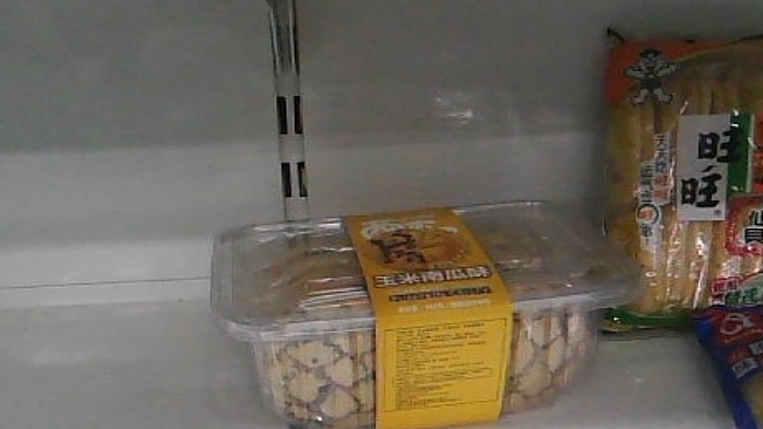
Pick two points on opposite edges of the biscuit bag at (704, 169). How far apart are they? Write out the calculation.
True span ≈ 17.9 cm
Endpoints: (704, 40), (704, 307)
Apparent span = 307 − 40 = 267 px
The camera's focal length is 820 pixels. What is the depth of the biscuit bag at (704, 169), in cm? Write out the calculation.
Depth = focal length × true span ÷ apparent span = 820 × 17.9 ÷ 267 = 55.0 cm
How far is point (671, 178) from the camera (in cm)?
55.1
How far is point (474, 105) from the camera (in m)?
0.60
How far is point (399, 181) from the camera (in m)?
0.62
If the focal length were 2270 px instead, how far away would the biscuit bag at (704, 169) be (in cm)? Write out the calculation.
Depth = focal length × true span ÷ apparent span = 2270 × 17.9 ÷ 267 = 152.2 cm
